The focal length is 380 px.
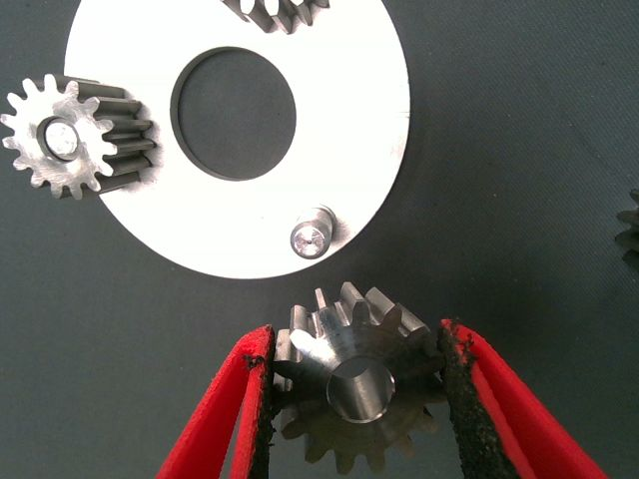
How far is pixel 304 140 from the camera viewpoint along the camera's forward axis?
0.152 m

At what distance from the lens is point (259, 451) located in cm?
6.5

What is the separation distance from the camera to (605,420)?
18.2cm

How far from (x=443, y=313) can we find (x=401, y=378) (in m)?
0.095

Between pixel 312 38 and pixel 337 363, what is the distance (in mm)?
116

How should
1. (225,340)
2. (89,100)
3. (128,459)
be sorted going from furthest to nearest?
(128,459) → (225,340) → (89,100)

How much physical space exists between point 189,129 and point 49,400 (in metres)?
0.164

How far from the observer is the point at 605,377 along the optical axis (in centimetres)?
17.7

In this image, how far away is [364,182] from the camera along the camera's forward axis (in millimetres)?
155

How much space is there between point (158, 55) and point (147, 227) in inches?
2.74

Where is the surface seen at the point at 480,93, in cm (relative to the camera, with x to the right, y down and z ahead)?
(6.1, -5.6, 15.0)

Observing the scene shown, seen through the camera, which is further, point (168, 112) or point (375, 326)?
point (168, 112)

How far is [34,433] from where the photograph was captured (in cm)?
20.6

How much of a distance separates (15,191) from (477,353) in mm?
199

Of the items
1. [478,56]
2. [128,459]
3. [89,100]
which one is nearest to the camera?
[89,100]

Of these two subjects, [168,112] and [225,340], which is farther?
[225,340]

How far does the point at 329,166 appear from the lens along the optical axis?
0.154 meters

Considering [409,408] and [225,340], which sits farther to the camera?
[225,340]

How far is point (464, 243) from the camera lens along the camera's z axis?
166mm

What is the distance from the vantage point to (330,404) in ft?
0.282

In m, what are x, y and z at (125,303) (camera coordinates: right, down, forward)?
(-0.096, 0.033, 0.182)

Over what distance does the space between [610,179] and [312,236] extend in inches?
4.97

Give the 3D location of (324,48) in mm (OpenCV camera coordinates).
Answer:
(0, -69, 142)
